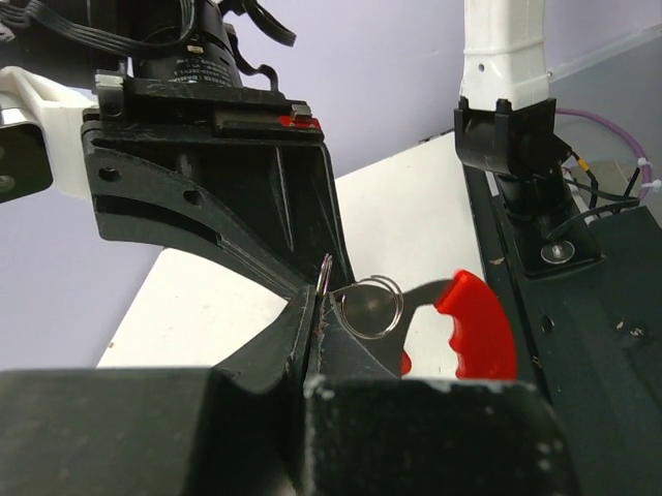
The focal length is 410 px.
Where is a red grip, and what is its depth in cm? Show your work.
Position in the image: (481, 341)
Endpoints: (452, 336), (507, 319)
Span in pixels = √((507 − 452)² + (336 − 319)²) = 58 px
Physical span ≈ 2.4 cm
Depth = focal length × physical span ÷ span in pixels = 410 × 2.4 ÷ 58 = 17.0 cm
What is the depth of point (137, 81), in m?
0.16
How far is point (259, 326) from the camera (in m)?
0.58
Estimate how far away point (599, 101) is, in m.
0.53
